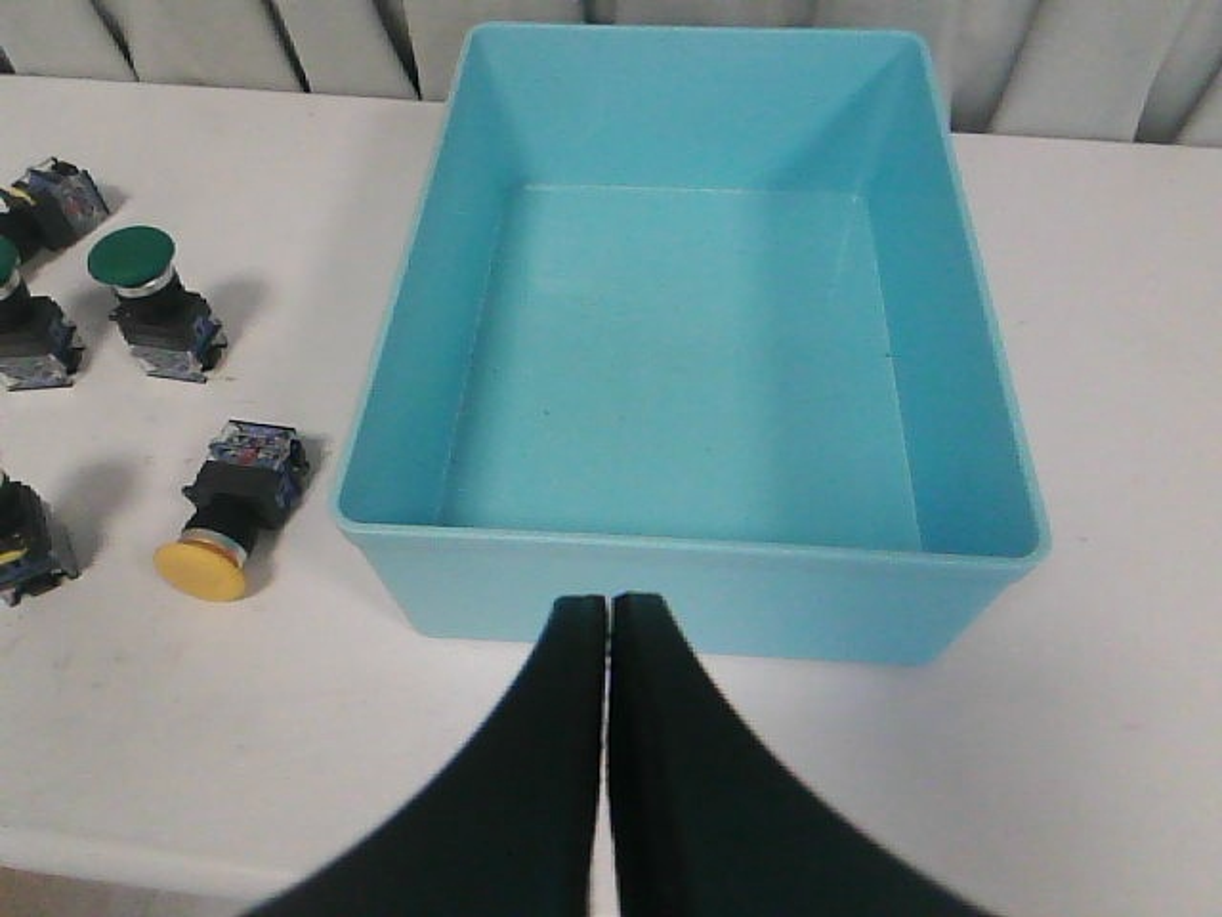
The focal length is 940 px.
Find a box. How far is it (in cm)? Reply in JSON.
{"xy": [690, 363], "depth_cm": 48.2}
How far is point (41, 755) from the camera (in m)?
0.366
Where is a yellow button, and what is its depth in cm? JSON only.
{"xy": [197, 568], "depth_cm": 39.2}
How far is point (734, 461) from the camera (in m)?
0.444
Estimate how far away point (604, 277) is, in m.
0.520
